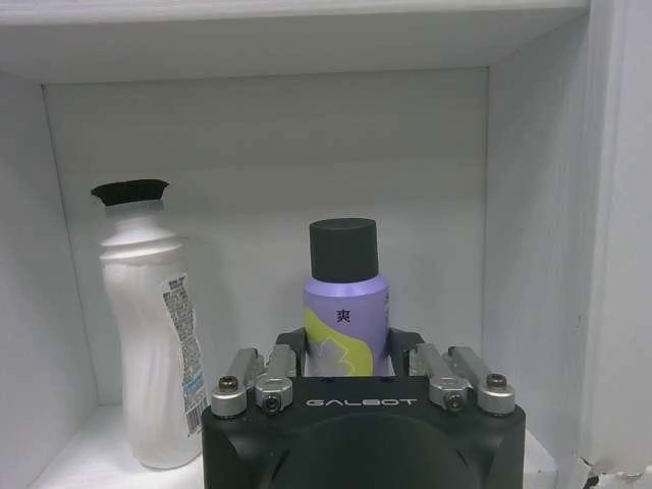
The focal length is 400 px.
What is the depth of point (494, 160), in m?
0.24
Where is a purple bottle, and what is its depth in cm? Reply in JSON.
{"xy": [344, 294], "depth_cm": 19.2}
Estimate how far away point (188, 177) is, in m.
0.24
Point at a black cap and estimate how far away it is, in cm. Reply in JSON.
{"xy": [342, 243], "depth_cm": 19.9}
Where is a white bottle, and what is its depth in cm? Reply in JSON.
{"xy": [146, 277], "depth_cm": 18.7}
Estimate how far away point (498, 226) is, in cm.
24.0
